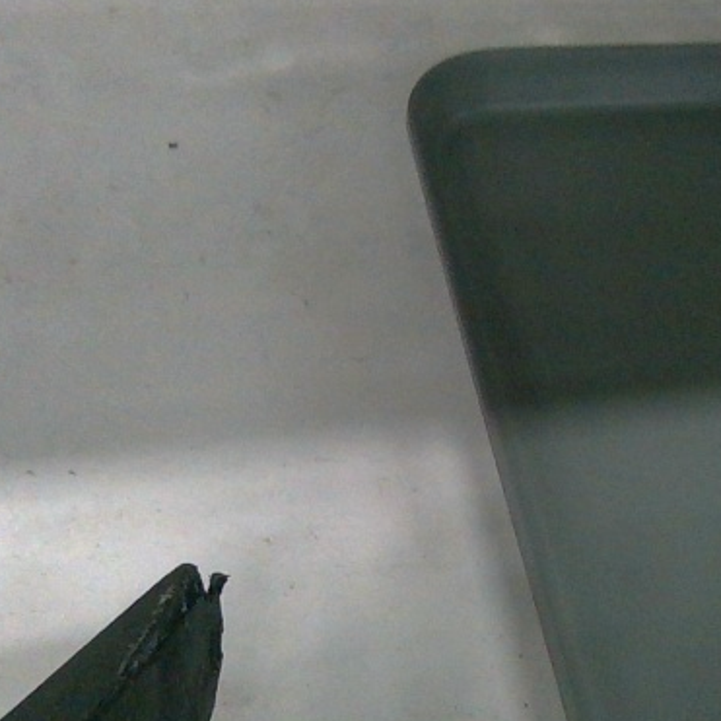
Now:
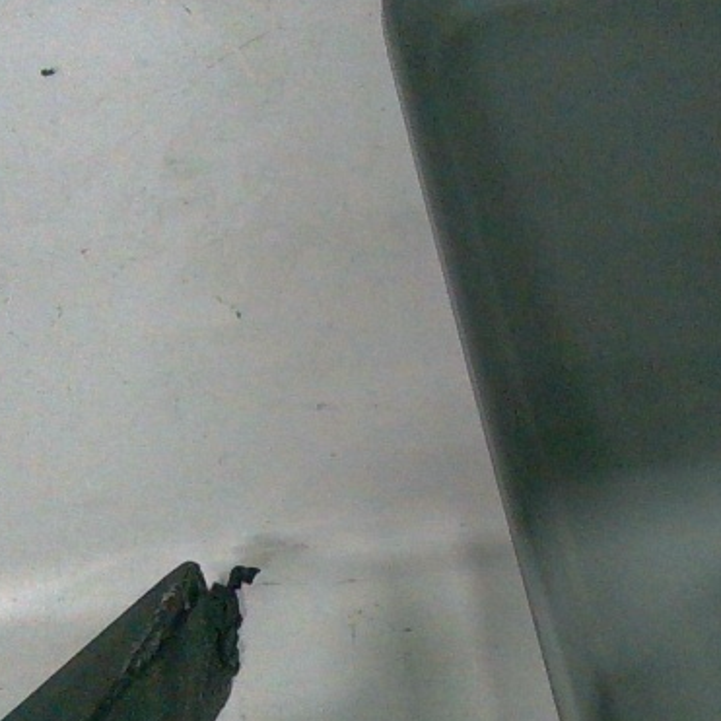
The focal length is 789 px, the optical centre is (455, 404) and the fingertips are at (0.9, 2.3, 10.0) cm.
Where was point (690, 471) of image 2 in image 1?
[603, 408]
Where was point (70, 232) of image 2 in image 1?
[191, 248]
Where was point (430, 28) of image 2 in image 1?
[438, 128]
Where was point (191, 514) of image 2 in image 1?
[275, 417]
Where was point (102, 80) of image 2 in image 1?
[209, 152]
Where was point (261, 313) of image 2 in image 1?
[322, 302]
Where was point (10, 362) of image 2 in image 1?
[153, 326]
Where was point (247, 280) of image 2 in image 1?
[312, 282]
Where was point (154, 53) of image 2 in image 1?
[245, 136]
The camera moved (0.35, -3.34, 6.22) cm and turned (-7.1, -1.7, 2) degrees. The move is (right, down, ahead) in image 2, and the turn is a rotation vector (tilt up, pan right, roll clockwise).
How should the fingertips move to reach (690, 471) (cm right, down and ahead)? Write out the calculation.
In image 1: (603, 408)
Lens distortion: small
Corrected for the turn = (603, 408) rotated by (7.1, 1.7, -2) degrees = (627, 304)
Disparity in y = 304 - 471 = -167 px
Pixels from centre = 304 - 404 = -100 px
Depth = (focal length * move down - pixels from centre * move ahead) / disparity = (789 * (-3.34) - (-100) * 6.22) / (-167) = (-2635.26 - (-622)) / (-167) = -2013.26 / (-167) = 12.1 cm
Right of the camera = (x - centre x) * depth / focal length = (690 - 455) * 12.1 / 789 = 3.6 cm
Down from the camera = (y - centre y) * depth / focal length = (471 - 404) * 12.1 / 789 = 1.0 cm
Offset = (right, down, depth) - fingertips = (3.6, 1.0, 12.1) - (0.9, 2.3, 10.0) = (2.7, -1.3, 2.1) cm
If I closed now, would that point be between the fingertips? no
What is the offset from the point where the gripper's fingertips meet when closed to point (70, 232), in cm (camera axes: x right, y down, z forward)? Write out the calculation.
In image 1: (191, 248)
Lens distortion: small
Corrected for the turn = (191, 248) rotated by (7.1, 1.7, -2) degrees = (202, 155)
Disparity in x = 202 - 70 = 132 px
Pixels from centre = 202 - 455 = -253 px
Depth = (focal length * move right - pixels from centre * move ahead) / disparity = (789 * 0.35 - (-253) * 6.22) / 132 = (276.15 - (-1573.66)) / 132 = 1849.81 / 132 = 14.0 cm
Right of the camera = (x - centre x) * depth / focal length = (70 - 455) * 14.0 / 789 = -6.8 cm
Down from the camera = (y - centre y) * depth / focal length = (232 - 404) * 14.0 / 789 = -3.1 cm
Offset = (right, down, depth) - fingertips = (-6.8, -3.1, 14.0) - (0.9, 2.3, 10.0) = (-7.7, -5.4, 4.0) cm
If I closed now, would that point be between the fingertips? no
